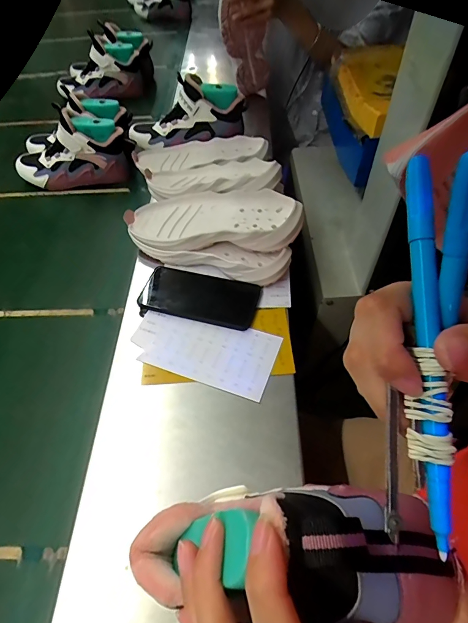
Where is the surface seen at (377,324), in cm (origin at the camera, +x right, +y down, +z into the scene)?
(5.9, 0.5, 15.0)

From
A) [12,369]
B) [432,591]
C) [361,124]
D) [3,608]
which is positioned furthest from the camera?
[361,124]

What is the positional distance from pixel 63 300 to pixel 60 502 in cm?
29.7

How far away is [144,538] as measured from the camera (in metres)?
0.20

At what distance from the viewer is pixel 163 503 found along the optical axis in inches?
14.50

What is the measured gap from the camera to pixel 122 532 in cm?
35.9

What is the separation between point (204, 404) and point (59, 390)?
201 mm

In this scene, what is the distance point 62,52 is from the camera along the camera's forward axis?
5.256 feet

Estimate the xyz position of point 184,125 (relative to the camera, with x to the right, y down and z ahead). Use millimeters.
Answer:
(-92, -349, 678)

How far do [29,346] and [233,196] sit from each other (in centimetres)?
36.7

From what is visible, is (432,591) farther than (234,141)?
No

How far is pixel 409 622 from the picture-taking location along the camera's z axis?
0.15 m

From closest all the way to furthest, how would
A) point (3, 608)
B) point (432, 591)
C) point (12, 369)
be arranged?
point (432, 591) < point (3, 608) < point (12, 369)

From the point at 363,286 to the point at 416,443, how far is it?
0.44m

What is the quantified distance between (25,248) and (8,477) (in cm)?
40.5

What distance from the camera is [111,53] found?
33.99 inches

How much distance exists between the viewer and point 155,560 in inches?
7.53

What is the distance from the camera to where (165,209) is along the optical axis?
586 millimetres

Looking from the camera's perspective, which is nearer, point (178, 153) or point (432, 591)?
point (432, 591)

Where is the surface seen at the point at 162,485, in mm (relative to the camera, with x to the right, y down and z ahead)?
(-75, 182, 379)

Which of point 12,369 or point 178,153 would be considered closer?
point 12,369

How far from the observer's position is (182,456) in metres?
0.39

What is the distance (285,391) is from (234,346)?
8.8 centimetres
